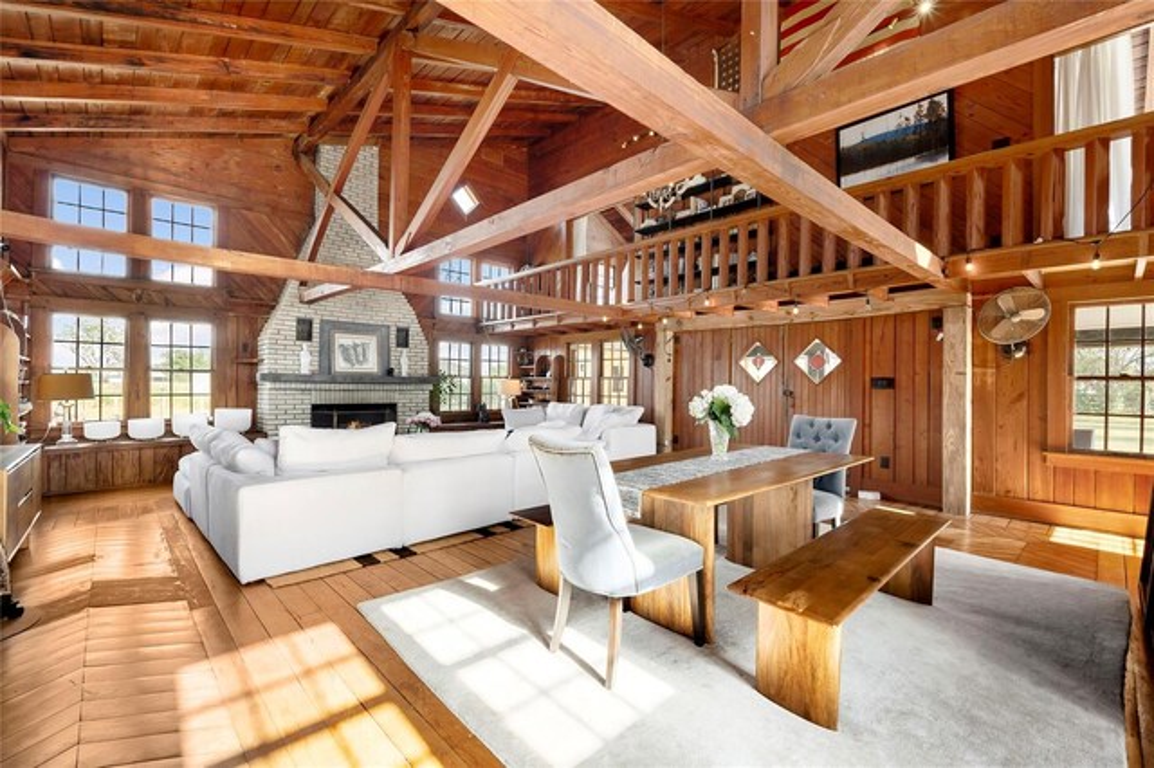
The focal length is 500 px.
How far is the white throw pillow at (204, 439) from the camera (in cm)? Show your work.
Endpoints: (188, 433), (220, 433)
Actual size ≈ 26.9 cm
Size in pixels = 220 − 188 = 32 px
Distance from the camera = focal length × actual size / size in pixels = 500 × 26.9 / 32 = 420.3 cm
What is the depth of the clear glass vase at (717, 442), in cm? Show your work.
Endpoints: (714, 421), (719, 459)
Actual size ≈ 27.5 cm
Size in pixels = √((719 − 714)² + (459 − 421)²) = 38 px
Distance from the camera = focal length × actual size / size in pixels = 500 × 27.5 / 38 = 361.8 cm
